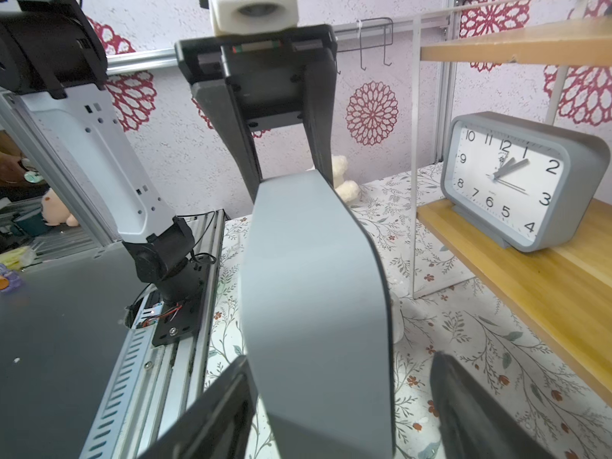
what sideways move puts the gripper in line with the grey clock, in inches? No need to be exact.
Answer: Right 7 inches
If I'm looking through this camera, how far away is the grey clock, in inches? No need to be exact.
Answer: 9 inches
